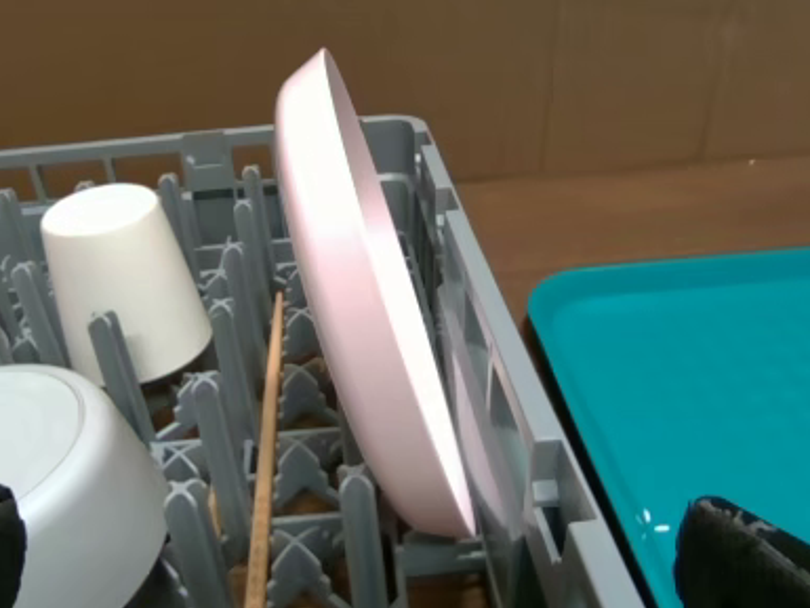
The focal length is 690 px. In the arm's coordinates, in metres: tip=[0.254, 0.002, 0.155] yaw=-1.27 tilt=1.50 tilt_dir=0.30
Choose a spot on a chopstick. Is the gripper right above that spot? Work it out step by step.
Chopstick: at (261, 470)
Spot straight below the gripper: below the picture
Gap right in the picture ≈ -0.047 m
Gap up in the picture ≈ 0.148 m
Picture right, in the arm's axes = (cos(yaw), sin(yaw)) = (cos(-1.27), sin(-1.27)) = (0.296, -0.955)
Picture up, in the arm's axes = (-sin(yaw), cos(yaw)) = (0.955, 0.296)
Move = gap right * picture right + gap up * picture up = -0.047 * (0.296, -0.955) + 0.148 * (0.955, 0.296) = (0.127, 0.089) m
New position = tip + move = (0.254, 0.002) + (0.127, 0.089) = (0.381, 0.091) m
Length of the move = sqrt(0.127^2 + 0.089^2) = 0.155 m
Lined up (within 0.02 m)? 0.155 >= 0.02, so no
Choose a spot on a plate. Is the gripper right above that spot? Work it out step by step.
Plate: at (362, 301)
Spot straight below the gripper: below the picture
Gap right in the picture ≈ 0.002 m
Gap up in the picture ≈ 0.083 m
Picture right, in the arm's axes = (cos(yaw), sin(yaw)) = (cos(-1.27), sin(-1.27)) = (0.296, -0.955)
Picture up, in the arm's axes = (-sin(yaw), cos(yaw)) = (0.955, 0.296)
Move = gap right * picture right + gap up * picture up = 0.002 * (0.296, -0.955) + 0.083 * (0.955, 0.296) = (0.080, 0.023) m
New position = tip + move = (0.254, 0.002) + (0.080, 0.023) = (0.334, 0.025) m
Length of the move = sqrt(0.080^2 + 0.023^2) = 0.083 m
Lined up (within 0.02 m)? 0.083 >= 0.02, so no
